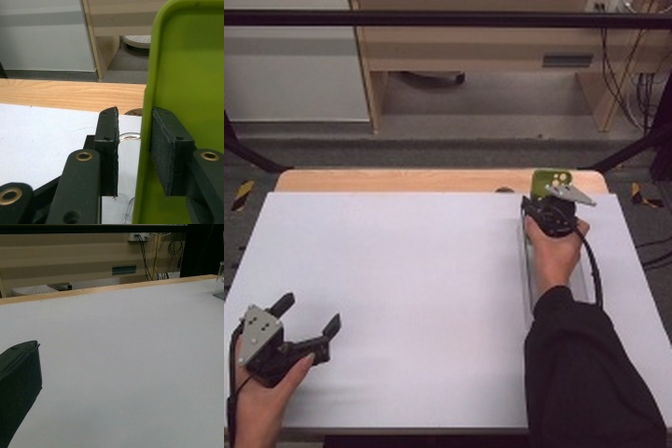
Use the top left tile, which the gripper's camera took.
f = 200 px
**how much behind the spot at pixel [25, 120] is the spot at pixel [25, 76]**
I'd say 137.8 centimeters.

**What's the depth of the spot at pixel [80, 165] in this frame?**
About 6.6 centimeters from the camera.

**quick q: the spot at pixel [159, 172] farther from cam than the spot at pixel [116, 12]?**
no

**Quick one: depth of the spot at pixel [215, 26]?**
Somewhere near 9.8 centimeters.

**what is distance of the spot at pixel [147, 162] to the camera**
Roughly 9.5 centimeters from the viewpoint.

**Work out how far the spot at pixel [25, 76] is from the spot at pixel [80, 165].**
Just about 174.3 centimeters.

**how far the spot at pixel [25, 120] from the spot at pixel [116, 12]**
Straight line: 110.7 centimeters.

